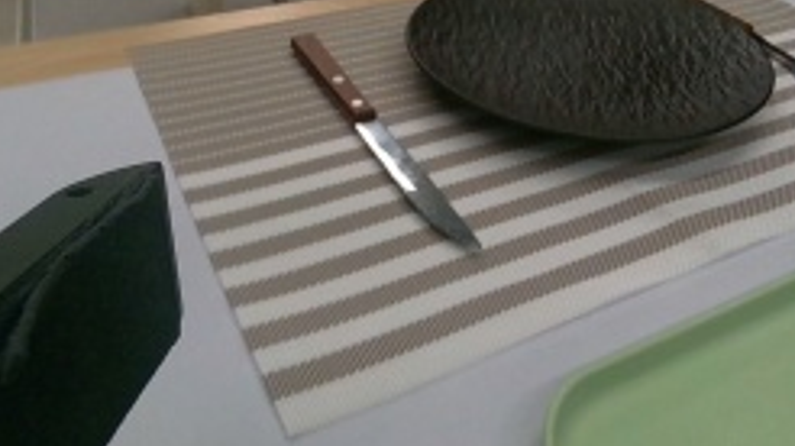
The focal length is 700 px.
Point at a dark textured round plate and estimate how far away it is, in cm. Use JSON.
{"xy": [596, 56], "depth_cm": 42.6}
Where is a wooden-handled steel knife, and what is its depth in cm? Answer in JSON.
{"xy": [418, 189], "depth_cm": 31.8}
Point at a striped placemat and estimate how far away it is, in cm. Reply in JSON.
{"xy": [366, 308], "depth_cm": 26.3}
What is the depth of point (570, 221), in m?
0.311
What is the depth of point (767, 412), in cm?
23.2
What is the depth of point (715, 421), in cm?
22.9
